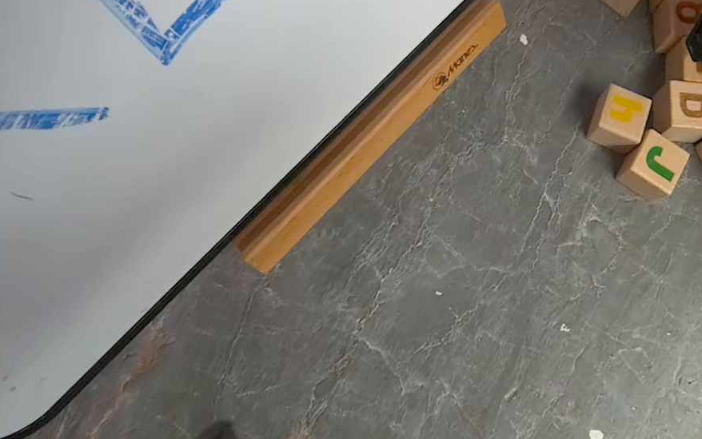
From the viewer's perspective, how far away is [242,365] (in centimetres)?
34.7

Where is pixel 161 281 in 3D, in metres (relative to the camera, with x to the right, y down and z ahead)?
(-0.084, 0.025, 0.296)

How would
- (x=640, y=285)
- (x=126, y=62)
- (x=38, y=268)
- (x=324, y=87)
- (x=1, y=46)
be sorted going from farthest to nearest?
(x=640, y=285) → (x=324, y=87) → (x=38, y=268) → (x=126, y=62) → (x=1, y=46)

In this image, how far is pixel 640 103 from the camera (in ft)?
0.99

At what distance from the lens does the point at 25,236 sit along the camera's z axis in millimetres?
244

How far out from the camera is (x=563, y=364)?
31.8 cm

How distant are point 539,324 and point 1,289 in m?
0.26

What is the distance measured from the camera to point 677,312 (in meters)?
0.31

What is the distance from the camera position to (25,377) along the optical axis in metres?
0.28

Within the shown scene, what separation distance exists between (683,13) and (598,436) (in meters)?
0.26

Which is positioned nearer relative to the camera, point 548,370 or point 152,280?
point 152,280

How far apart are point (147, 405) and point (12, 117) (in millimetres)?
186

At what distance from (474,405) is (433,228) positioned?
99mm

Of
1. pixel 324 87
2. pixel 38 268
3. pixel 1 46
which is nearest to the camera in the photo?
pixel 1 46

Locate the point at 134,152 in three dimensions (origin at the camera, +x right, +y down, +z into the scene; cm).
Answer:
(-8.3, -2.8, 24.7)

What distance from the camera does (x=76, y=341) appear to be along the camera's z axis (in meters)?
0.29

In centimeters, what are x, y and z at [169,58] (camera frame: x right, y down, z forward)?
(-6.8, -6.1, 23.1)

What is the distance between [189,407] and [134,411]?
1.13 inches

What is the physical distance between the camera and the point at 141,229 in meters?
0.27

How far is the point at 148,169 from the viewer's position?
0.26 meters

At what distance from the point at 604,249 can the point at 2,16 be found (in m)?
0.30

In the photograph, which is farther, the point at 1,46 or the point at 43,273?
the point at 43,273

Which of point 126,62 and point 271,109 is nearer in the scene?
point 126,62
